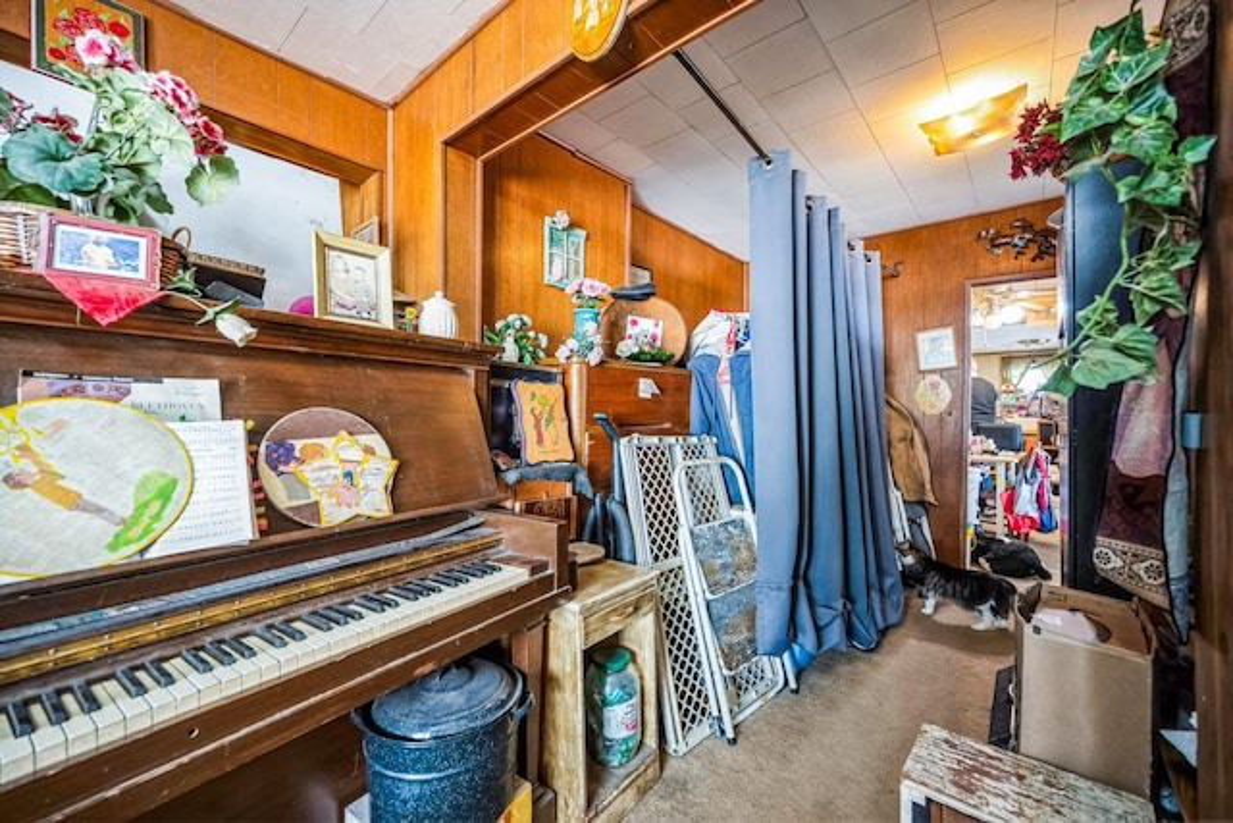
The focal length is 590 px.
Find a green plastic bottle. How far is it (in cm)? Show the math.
Location: (611, 706)
Endpoints: (611, 646), (613, 764)
Size in pixels = √((613 − 611)² + (764 − 646)²) = 118 px
Real size ≈ 29.8 cm
Depth = focal length × real size ÷ size in pixels = 590 × 29.8 ÷ 118 = 149.0 cm
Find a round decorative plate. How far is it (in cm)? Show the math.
Location: (305, 450)
Endpoints: (266, 496), (351, 413)
Size in pixels = √((351 − 266)² + (496 − 413)²) = 119 px
Real size ≈ 23.0 cm
Depth = focal length × real size ÷ size in pixels = 590 × 23.0 ÷ 119 = 114.0 cm
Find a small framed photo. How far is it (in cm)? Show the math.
Location: (99, 249)
Endpoints: (39, 238), (158, 261)
Size in pixels = √((158 − 39)² + (261 − 238)²) = 121 px
Real size ≈ 19.6 cm
Depth = focal length × real size ÷ size in pixels = 590 × 19.6 ÷ 121 = 95.6 cm
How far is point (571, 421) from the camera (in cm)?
188.0
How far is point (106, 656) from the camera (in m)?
0.866
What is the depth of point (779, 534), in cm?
182.0
